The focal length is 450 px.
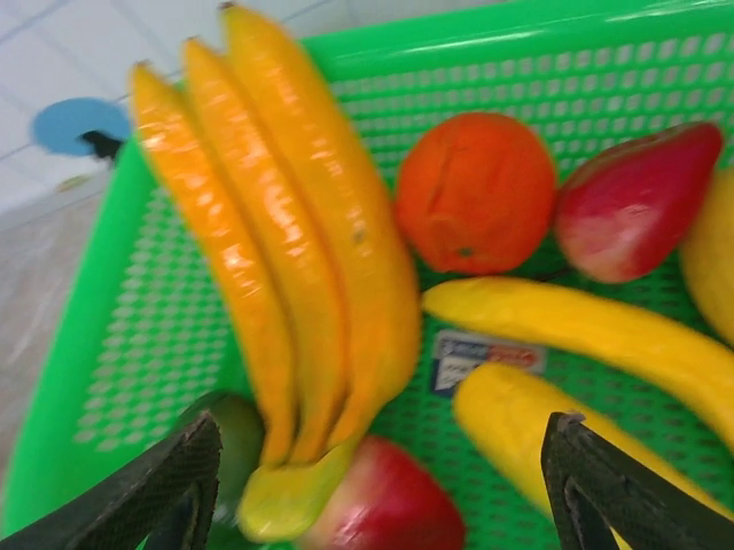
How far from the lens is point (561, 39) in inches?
6.82

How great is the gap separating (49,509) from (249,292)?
125 mm

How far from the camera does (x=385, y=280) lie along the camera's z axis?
218mm

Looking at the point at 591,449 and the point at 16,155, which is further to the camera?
the point at 16,155

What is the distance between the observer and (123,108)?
1.195 feet

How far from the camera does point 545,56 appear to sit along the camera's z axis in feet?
0.59

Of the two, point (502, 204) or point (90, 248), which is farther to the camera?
point (90, 248)

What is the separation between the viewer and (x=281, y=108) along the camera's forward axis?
196 millimetres

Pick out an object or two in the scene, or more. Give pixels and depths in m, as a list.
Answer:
- red fruit (637, 201): 0.174 m

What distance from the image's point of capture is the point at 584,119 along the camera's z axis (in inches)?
7.95

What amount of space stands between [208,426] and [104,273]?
160 millimetres

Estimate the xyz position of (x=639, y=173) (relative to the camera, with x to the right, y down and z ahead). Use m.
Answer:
(0.106, -0.040, 0.176)

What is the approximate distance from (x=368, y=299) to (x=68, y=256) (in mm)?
296

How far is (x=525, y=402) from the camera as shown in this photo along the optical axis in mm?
176

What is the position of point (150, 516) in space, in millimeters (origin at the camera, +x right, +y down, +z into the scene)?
(-34, 37, 68)

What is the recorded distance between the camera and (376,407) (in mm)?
200

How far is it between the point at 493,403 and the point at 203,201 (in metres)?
0.17

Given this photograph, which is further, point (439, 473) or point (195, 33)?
point (195, 33)
